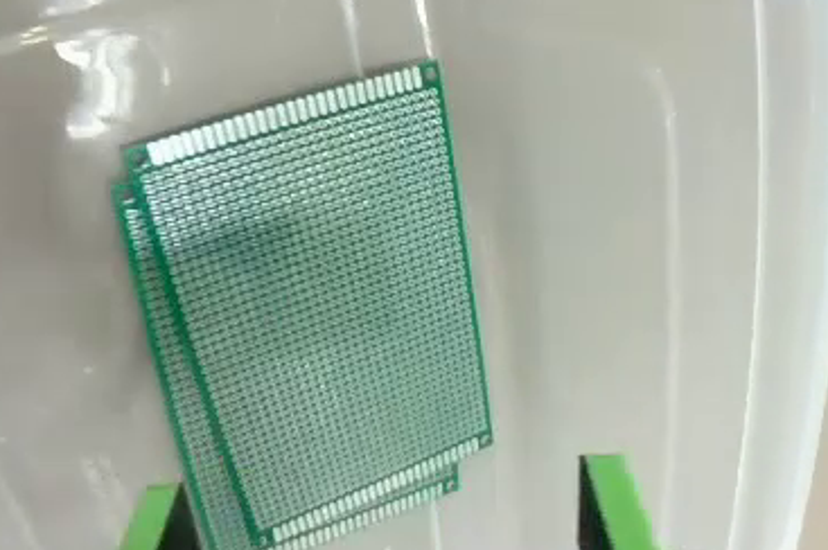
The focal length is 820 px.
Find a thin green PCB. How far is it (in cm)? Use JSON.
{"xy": [301, 217], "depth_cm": 19.8}
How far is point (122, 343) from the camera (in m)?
0.191
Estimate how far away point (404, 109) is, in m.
0.199
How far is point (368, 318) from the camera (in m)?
0.215
